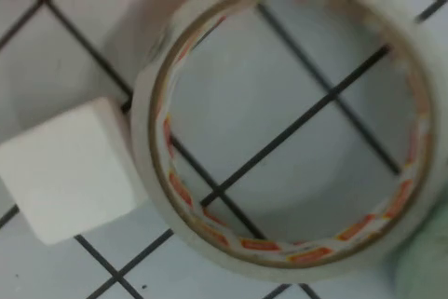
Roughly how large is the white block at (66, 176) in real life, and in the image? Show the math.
Real size ≈ 3.7 cm
Endpoints: (17, 202), (129, 145)
Size in the image = sqrt((129 - 17)^2 + (202 - 145)^2) = 126 px
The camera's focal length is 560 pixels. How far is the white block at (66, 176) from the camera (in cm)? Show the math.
Depth = focal length * real size / size in the image = 560 * 3.7 / 126 = 16.4 cm
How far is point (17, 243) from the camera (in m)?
0.20
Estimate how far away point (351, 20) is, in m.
0.17
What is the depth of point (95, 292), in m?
0.20
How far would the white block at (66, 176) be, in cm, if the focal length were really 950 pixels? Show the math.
Depth = focal length * real size / size in the image = 950 * 3.7 / 126 = 27.9 cm
